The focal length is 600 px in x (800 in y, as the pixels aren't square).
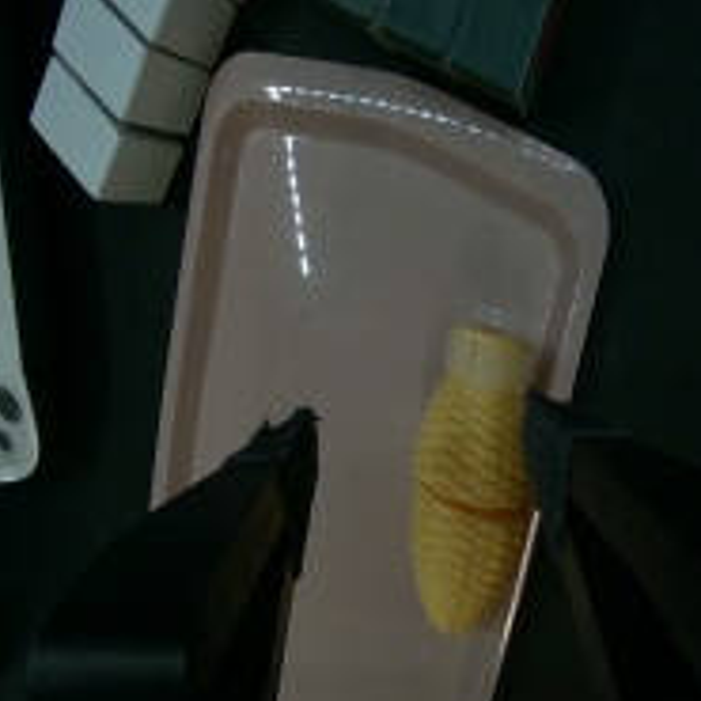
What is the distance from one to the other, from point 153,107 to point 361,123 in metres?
0.074

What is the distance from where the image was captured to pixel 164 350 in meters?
0.251

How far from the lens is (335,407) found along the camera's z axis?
22.0cm

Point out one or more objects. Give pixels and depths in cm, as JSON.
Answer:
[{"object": "yellow fruit", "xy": [475, 483], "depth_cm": 18.7}, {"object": "pink board", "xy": [323, 331], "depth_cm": 21.8}]

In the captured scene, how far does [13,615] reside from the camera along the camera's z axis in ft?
1.004

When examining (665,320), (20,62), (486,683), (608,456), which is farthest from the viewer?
(20,62)

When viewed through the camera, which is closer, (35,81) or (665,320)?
(665,320)

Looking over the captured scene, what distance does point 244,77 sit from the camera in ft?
0.699

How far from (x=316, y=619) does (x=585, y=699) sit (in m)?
0.101

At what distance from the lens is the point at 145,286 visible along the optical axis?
25.1cm

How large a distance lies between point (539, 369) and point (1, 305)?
20.6cm

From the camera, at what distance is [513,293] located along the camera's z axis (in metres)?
0.190

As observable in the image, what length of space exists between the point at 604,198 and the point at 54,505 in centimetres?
25.7

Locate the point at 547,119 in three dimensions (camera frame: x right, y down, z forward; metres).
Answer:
(0.062, -0.054, 0.182)

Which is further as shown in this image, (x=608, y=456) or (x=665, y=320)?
(x=665, y=320)

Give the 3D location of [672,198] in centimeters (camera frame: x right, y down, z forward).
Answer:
(9.6, -3.4, 17.1)

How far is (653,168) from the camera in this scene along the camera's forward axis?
172 millimetres

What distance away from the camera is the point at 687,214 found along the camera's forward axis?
0.555ft
